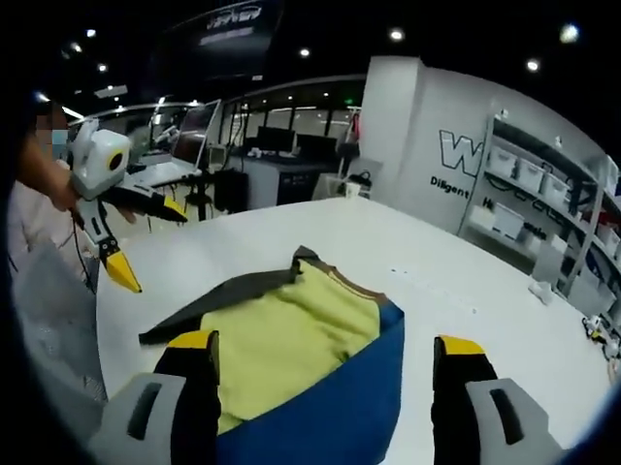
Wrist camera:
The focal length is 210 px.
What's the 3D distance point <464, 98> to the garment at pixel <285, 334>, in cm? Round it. 295 centimeters
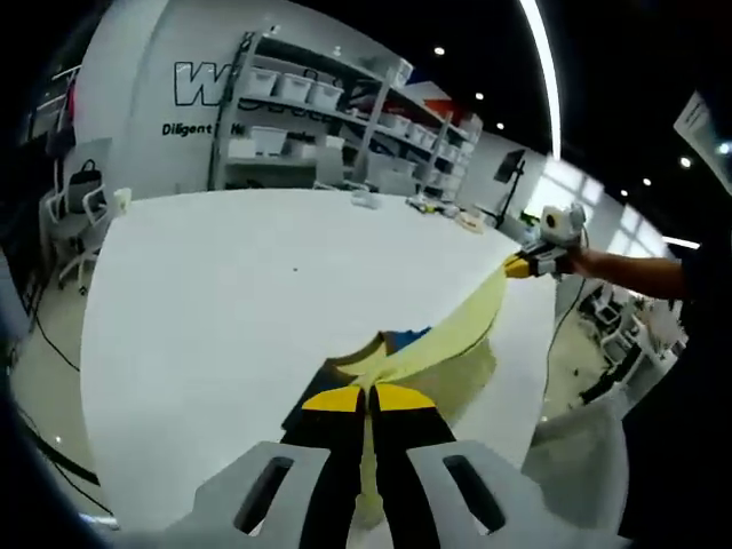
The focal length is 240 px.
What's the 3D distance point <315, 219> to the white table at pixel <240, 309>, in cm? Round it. 50 centimeters
